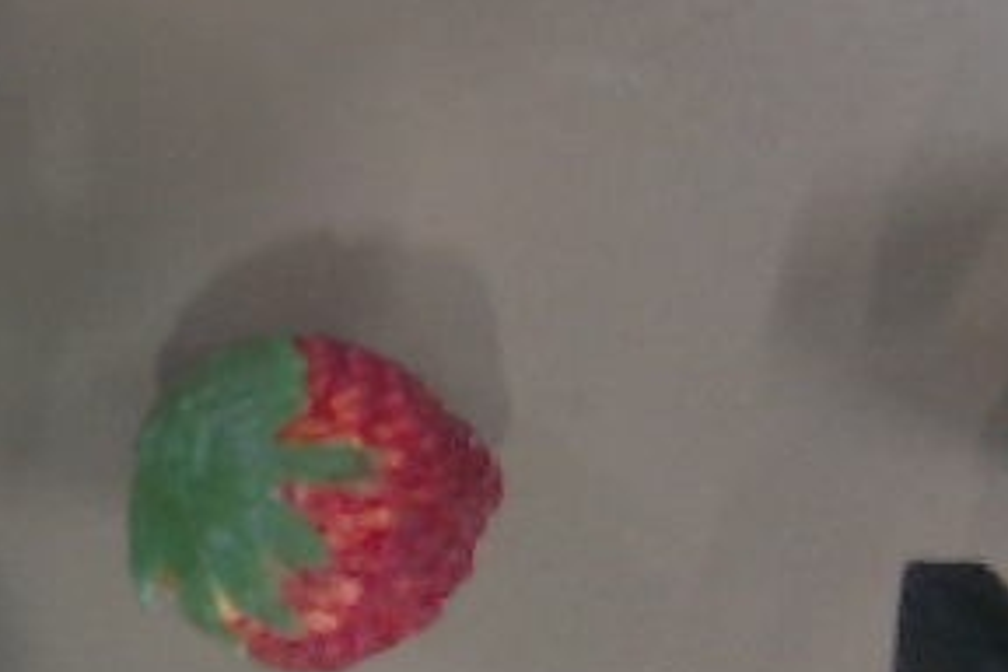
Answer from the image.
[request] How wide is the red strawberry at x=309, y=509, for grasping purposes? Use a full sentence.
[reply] In reality, the red strawberry at x=309, y=509 is 0.031 m wide.
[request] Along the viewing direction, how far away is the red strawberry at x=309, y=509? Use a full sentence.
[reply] The depth of the red strawberry at x=309, y=509 is 0.139 m.
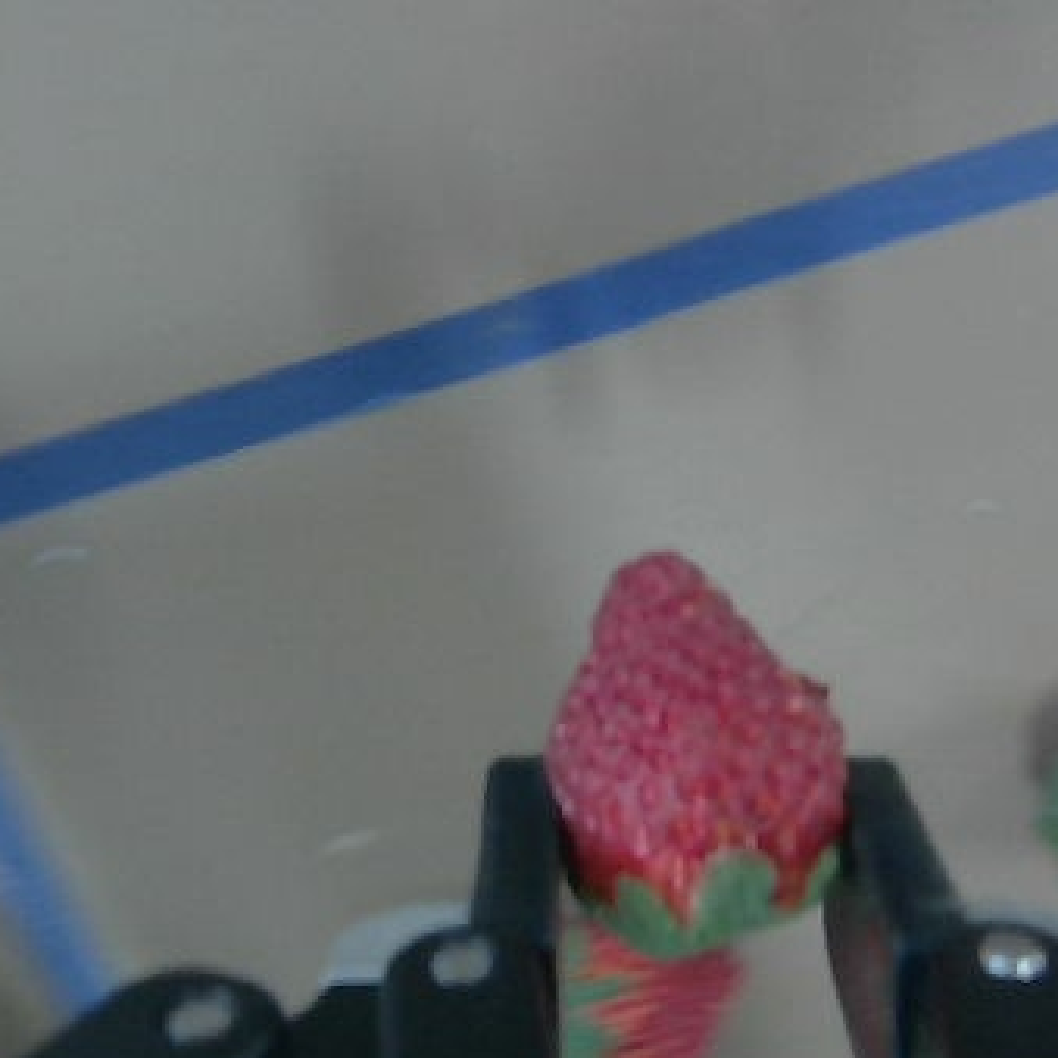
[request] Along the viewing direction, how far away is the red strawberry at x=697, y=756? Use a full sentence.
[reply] The depth of the red strawberry at x=697, y=756 is 0.130 m.
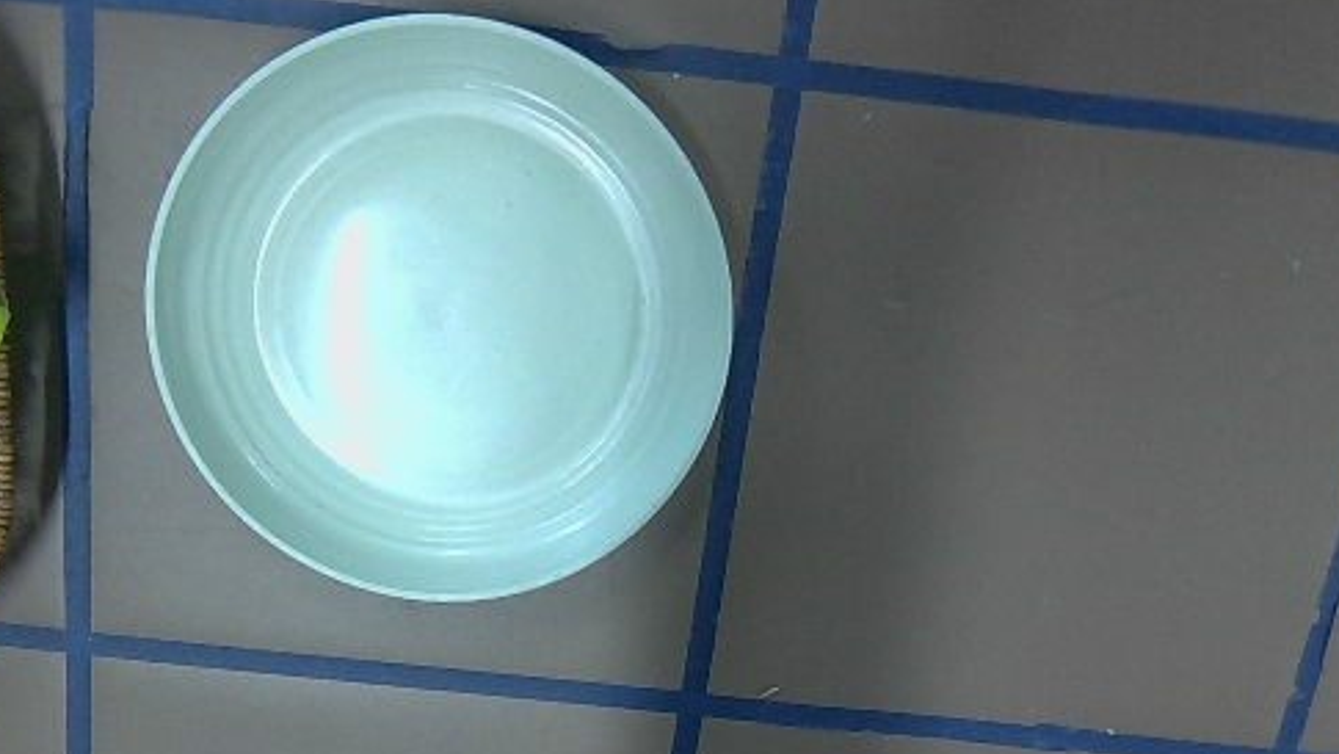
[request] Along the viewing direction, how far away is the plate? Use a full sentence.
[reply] The depth of the plate is 0.449 m.
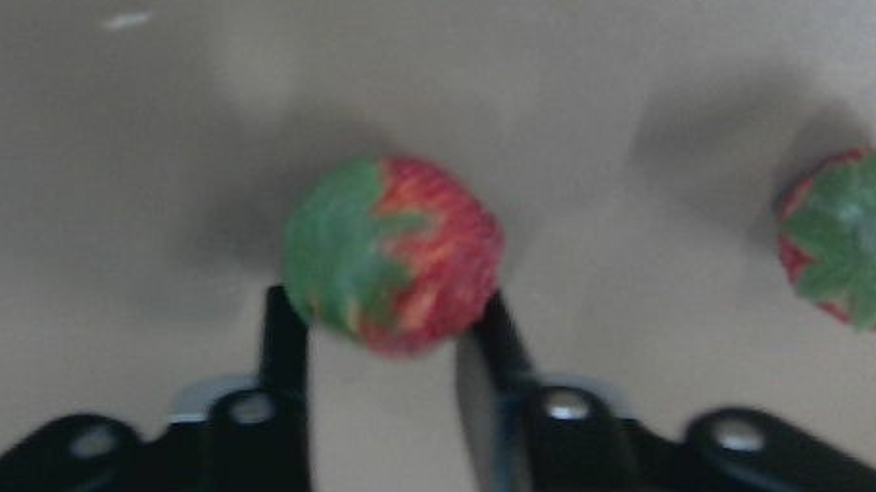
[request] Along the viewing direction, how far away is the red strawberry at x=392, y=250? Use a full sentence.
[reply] The depth of the red strawberry at x=392, y=250 is 0.124 m.
